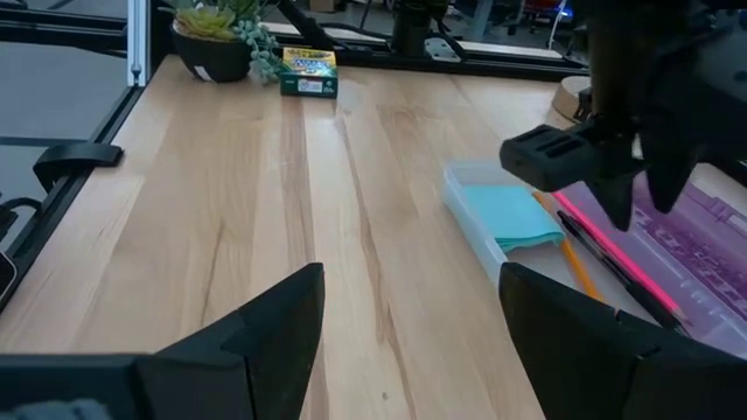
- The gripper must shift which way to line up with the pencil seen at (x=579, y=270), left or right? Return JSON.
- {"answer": "right"}
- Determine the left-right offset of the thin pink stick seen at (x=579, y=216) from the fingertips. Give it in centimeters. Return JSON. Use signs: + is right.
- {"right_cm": 17.4}
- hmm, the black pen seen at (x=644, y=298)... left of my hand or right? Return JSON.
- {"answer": "right"}
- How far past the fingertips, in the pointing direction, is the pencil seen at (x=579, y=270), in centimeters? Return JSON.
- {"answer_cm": 16.7}
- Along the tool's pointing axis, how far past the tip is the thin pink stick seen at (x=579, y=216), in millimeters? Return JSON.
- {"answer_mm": 220}
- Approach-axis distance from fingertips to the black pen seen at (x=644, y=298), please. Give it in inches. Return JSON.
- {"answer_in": 5.6}
